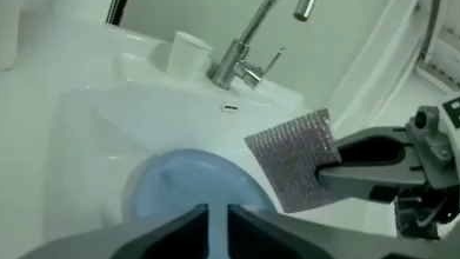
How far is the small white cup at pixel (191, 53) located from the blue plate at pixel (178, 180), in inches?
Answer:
Roughly 8.3 inches.
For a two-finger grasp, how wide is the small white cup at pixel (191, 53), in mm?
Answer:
Roughly 66 millimeters.
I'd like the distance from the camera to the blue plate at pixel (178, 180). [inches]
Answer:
Roughly 11.2 inches.
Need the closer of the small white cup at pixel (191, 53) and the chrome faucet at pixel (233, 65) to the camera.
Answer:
The small white cup.
